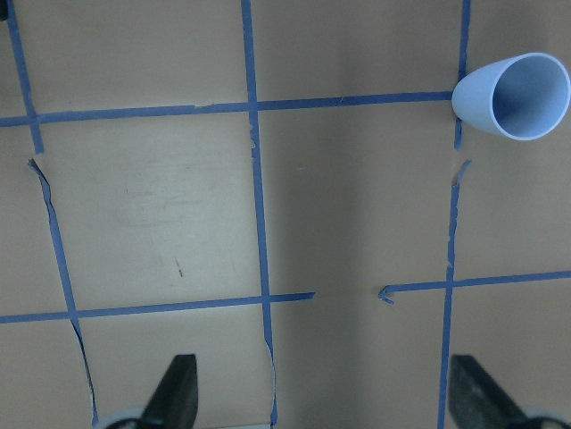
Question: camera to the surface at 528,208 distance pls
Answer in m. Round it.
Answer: Estimated at 0.52 m.

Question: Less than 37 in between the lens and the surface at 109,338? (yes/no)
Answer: Yes

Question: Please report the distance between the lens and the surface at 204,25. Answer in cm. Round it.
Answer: About 44 cm from the camera.

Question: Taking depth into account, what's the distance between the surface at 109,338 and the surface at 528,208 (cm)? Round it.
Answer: They're about 56 cm apart.

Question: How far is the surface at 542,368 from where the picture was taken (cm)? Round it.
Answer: I'd estimate 59 cm.

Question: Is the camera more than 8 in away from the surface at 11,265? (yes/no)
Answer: Yes

